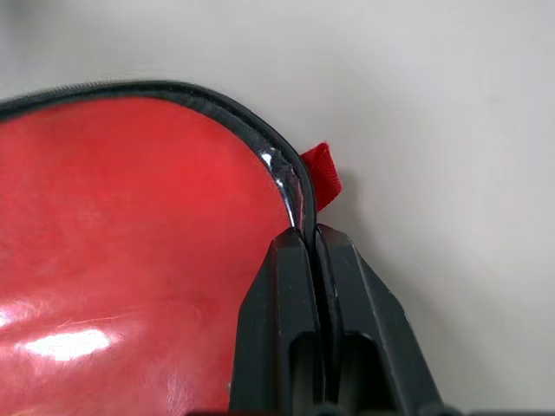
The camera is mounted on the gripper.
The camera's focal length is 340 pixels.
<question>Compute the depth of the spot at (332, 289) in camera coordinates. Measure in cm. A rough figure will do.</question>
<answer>7 centimetres</answer>
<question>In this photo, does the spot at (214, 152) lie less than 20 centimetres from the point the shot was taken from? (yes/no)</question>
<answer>Yes</answer>
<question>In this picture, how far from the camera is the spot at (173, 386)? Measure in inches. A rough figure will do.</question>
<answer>4 inches</answer>
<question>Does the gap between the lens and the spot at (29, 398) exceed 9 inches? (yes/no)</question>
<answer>No</answer>
